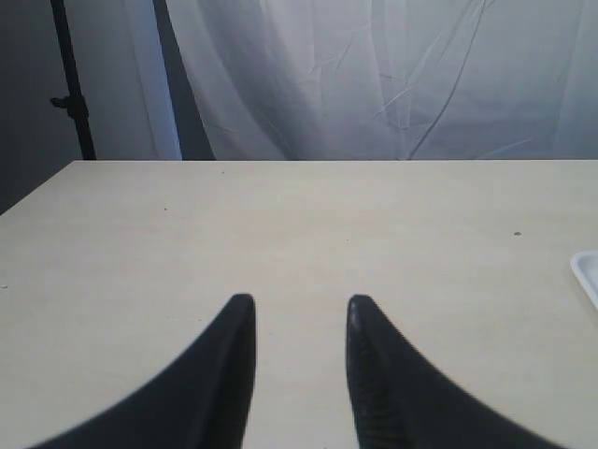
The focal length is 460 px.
distance camera the point at (334, 325)
In cm, please. Use a full sentence.
Answer:
The distance between the lens and the point at (334, 325) is 38.6 centimetres.
Checking: how far is the point at (392, 399) from the point at (334, 325) in cm? Use a full sentence.
Answer:
The vector from the point at (392, 399) to the point at (334, 325) has a length of 32.2 centimetres.
What depth would a depth sensor at the camera report for the point at (539, 124) in cm? Use a full sentence.
Answer:
Relative to the camera, the point at (539, 124) sits at a depth of 76.3 centimetres.
Distance of the point at (318, 429) from the lens in cm? Use a full sentence.
Answer:
Along the camera's viewing axis, the point at (318, 429) is 30.3 centimetres out.
